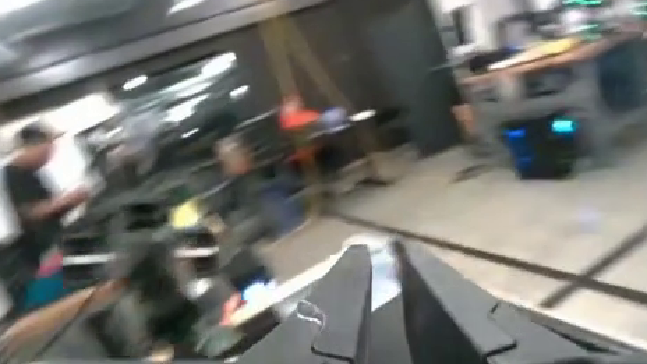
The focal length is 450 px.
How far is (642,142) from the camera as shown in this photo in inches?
127.94

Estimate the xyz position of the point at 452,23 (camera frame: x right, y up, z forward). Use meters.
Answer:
(1.111, 1.364, 3.860)

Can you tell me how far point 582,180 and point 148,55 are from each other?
3439mm

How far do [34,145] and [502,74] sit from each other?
310.8cm

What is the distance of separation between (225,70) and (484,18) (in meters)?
2.352

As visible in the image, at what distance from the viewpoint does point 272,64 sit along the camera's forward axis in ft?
13.120

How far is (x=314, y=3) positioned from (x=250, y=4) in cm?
55.1

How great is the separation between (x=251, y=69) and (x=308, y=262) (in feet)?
5.678

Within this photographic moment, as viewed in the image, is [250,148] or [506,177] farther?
[250,148]

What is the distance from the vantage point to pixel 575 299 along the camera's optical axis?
186.3 centimetres

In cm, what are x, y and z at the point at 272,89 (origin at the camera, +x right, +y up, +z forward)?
(-43.7, 80.2, 402.2)

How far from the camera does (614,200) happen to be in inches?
101.92

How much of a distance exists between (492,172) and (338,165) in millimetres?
1409

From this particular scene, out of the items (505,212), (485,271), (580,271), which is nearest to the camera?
(580,271)

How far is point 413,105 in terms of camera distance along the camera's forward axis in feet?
14.203

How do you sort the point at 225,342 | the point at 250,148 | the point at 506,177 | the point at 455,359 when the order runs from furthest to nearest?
the point at 250,148, the point at 506,177, the point at 225,342, the point at 455,359

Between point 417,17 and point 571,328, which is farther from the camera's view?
point 417,17

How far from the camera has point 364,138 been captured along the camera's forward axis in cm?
428.7

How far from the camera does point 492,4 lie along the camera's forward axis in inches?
160.12

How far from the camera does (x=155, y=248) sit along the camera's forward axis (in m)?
0.555

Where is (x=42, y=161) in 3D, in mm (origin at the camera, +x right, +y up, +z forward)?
(-1647, 122, 2755)

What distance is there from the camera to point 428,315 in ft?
0.263

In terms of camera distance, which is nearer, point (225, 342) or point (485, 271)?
point (225, 342)
